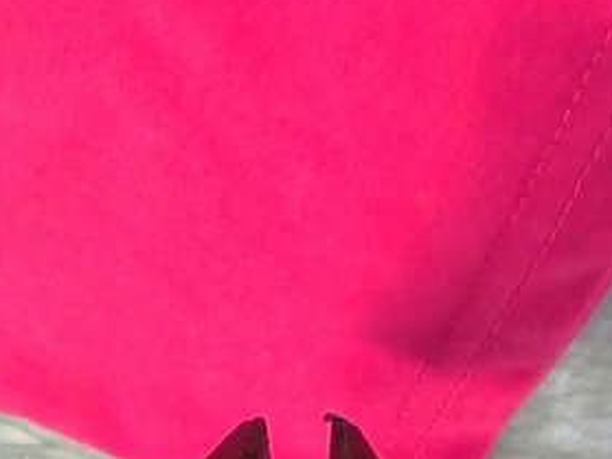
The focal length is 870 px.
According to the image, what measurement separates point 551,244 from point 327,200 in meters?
0.038

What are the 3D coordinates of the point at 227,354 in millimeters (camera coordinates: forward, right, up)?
(175, -16, -26)

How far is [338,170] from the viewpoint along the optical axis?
0.472 ft

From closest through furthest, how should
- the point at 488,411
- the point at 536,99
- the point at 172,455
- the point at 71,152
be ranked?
the point at 536,99
the point at 71,152
the point at 488,411
the point at 172,455

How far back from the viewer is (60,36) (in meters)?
0.138

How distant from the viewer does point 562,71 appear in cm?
12.6

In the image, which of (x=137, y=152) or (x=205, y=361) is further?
(x=205, y=361)

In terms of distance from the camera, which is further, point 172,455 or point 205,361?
point 172,455

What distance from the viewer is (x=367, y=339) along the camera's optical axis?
0.166m

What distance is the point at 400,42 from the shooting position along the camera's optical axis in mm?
128

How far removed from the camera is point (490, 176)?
139 mm

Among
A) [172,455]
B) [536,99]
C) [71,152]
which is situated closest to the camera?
[536,99]

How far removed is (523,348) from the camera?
0.526 feet

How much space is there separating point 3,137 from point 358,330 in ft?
0.237

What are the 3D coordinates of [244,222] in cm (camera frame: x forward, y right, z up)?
(15.4, -1.1, 0.1)

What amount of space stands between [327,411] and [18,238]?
71mm

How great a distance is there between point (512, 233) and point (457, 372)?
0.114ft

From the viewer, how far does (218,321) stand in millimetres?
170

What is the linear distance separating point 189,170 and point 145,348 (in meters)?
0.047

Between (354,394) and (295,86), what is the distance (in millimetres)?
69

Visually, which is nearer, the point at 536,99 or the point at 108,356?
the point at 536,99

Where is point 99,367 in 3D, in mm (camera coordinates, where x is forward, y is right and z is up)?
(184, -44, -30)

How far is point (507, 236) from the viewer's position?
0.477ft
